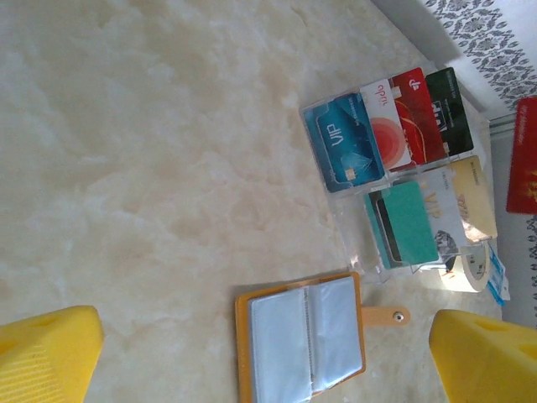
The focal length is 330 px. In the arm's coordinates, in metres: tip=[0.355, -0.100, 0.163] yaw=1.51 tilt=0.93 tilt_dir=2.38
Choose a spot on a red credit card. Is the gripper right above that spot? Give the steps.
Red credit card: at (523, 180)
Where the gripper would land: (108, 295)
Gap right in the picture ≈ 0.218 m
Gap up in the picture ≈ 0.079 m
Picture right, in the arm's axes = (cos(yaw), sin(yaw)) = (cos(1.51), sin(1.51)) = (0.061, 0.998)
Picture up, in the arm's axes = (-sin(yaw), cos(yaw)) = (-0.998, 0.061)
Move = gap right × picture right + gap up × picture up = 0.218 × (0.061, 0.998) + 0.079 × (-0.998, 0.061) = (-0.066, 0.222) m
New position = tip + move = (0.355, -0.100) + (-0.066, 0.222) = (0.289, 0.122) m
Distance to move = √((-0.066)² + 0.222²) = 0.232 m
Lined up (within 0.02 m)? 0.232 ≥ 0.02, so no
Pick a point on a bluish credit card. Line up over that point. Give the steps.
Bluish credit card: at (338, 125)
Where the gripper would land: (108, 295)
Gap right in the picture ≈ 0.189 m
Gap up in the picture ≈ 0.159 m
Picture right, in the arm's axes = (cos(yaw), sin(yaw)) = (cos(1.51), sin(1.51)) = (0.061, 0.998)
Picture up, in the arm's axes = (-sin(yaw), cos(yaw)) = (-0.998, 0.061)
Move = gap right × picture right + gap up × picture up = 0.189 × (0.061, 0.998) + 0.159 × (-0.998, 0.061) = (-0.147, 0.198) m
New position = tip + move = (0.355, -0.100) + (-0.147, 0.198) = (0.208, 0.098) m
Distance to move = √((-0.147)² + 0.198²) = 0.247 m
Lined up before the move (within 0.02 m)? 0.247 ≥ 0.02, so no
